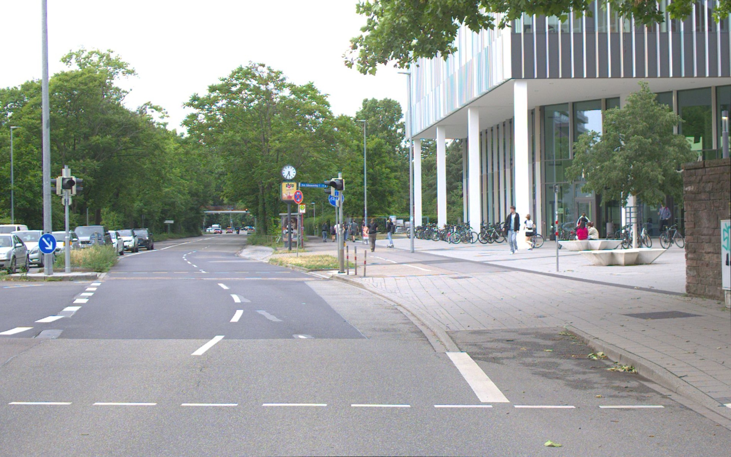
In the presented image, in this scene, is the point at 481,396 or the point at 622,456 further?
the point at 481,396

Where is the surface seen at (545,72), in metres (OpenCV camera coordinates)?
(8.67, -7.15, 62.12)

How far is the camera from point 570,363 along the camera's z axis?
1469 centimetres

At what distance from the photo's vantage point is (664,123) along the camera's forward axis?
46.7m

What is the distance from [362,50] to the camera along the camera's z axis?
18.7 metres

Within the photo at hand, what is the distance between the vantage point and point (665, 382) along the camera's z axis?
1280 cm

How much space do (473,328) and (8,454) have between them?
11182 millimetres

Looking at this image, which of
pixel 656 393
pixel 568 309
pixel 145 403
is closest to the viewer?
pixel 145 403

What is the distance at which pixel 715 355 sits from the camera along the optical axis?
14200mm

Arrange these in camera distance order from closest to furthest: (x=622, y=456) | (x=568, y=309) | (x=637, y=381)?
(x=622, y=456) → (x=637, y=381) → (x=568, y=309)

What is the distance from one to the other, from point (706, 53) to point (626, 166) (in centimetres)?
1939

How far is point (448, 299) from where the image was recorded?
26.3 metres

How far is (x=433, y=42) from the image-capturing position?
1819 centimetres

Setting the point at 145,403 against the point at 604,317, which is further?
the point at 604,317

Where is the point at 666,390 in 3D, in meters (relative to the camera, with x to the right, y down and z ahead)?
(2.87, 1.56, 12.30)

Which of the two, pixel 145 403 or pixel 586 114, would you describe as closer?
pixel 145 403

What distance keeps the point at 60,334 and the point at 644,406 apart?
965 centimetres

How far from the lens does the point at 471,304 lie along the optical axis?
24306 mm

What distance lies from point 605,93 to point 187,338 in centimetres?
5623

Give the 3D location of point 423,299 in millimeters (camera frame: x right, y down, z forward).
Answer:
(1245, 1546, 26889)

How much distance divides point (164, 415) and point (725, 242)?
13.5 meters

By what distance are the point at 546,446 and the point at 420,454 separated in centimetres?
93

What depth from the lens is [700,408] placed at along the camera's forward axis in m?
11.1
